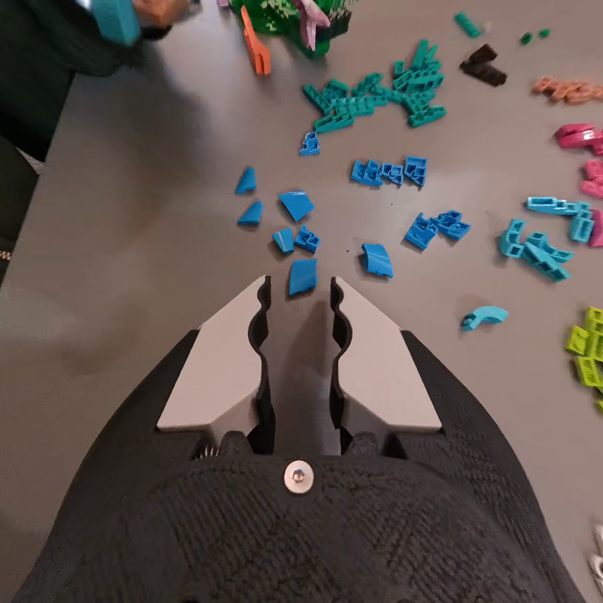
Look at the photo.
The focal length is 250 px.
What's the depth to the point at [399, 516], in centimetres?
Roughly 4.5cm.
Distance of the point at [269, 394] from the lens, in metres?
Roughly 0.142m.
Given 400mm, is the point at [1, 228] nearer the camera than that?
Yep.
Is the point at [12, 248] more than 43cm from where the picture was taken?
Nope.
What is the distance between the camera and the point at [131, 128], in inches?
Roughly 7.9in.
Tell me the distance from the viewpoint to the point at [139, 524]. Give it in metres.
Roughly 0.044m.
